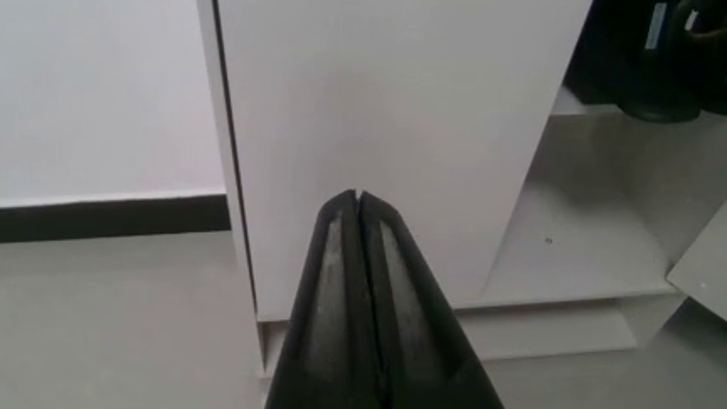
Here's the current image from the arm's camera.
Is the separation between the spot at (x=599, y=79) and the camera under 930 millimetres? Answer: Yes.
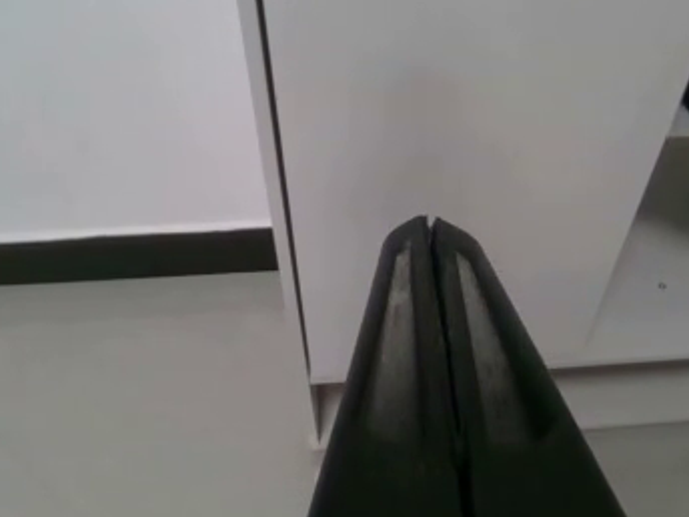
Is the separation between the spot at (x=283, y=171) and the camera under 500 millimetres? Answer: Yes.
